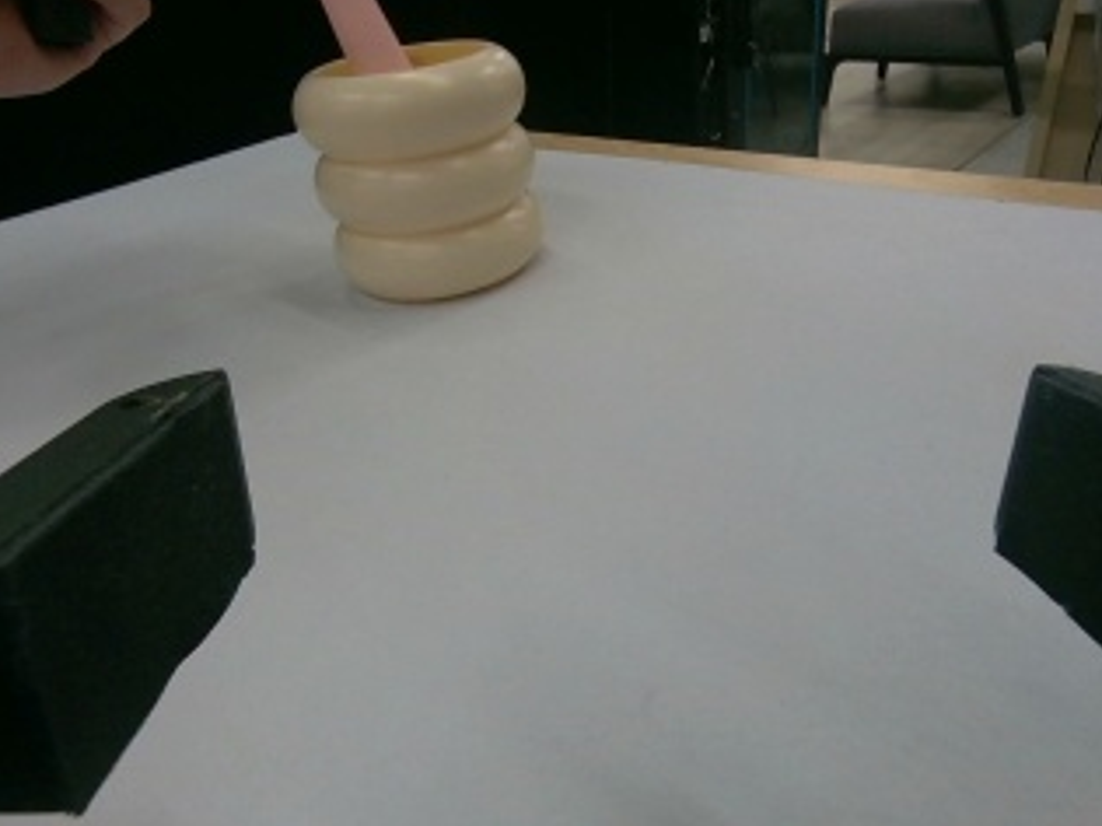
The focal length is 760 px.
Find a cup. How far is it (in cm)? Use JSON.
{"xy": [418, 138], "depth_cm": 31.3}
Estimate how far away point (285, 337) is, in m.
0.341
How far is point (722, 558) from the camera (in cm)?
19.8
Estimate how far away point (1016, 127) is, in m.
2.789
